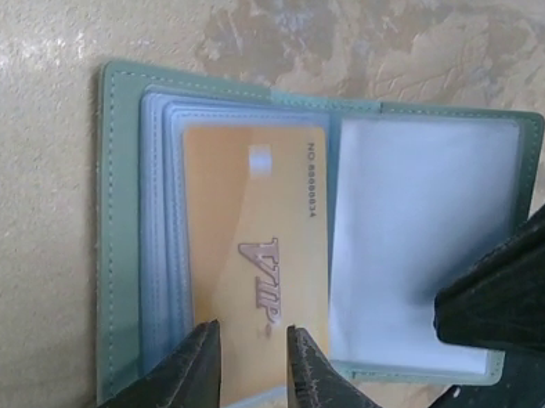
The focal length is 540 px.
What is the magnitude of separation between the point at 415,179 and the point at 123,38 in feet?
0.332

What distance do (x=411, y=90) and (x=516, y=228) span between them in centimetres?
7.9

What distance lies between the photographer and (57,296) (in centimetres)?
14.5

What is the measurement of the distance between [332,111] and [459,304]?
0.252ft

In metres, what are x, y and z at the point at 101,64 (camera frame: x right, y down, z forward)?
(-0.046, -0.037, 0.149)

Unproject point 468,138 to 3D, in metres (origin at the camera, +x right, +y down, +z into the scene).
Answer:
(0.065, -0.021, 0.179)

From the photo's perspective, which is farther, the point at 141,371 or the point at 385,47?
the point at 385,47

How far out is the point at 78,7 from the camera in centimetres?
14.4

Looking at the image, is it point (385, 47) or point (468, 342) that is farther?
point (385, 47)

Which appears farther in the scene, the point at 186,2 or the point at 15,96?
the point at 186,2

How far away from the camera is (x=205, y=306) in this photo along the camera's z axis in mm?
159

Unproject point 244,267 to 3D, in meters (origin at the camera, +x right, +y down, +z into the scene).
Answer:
(-0.009, 0.020, 0.166)

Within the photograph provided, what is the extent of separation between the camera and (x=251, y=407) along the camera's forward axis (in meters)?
0.175

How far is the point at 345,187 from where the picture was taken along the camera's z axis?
7.35 inches

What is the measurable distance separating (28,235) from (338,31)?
5.07 inches

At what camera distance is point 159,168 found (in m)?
0.152

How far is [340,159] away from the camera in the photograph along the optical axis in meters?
0.186

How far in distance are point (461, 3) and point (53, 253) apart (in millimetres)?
206

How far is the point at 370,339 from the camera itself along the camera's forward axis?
192mm

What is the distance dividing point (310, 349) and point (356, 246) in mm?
74

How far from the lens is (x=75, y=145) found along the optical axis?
0.479 feet

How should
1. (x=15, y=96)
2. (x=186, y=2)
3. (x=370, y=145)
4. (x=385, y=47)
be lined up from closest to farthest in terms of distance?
(x=15, y=96) < (x=186, y=2) < (x=370, y=145) < (x=385, y=47)

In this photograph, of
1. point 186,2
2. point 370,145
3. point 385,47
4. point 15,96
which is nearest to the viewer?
point 15,96
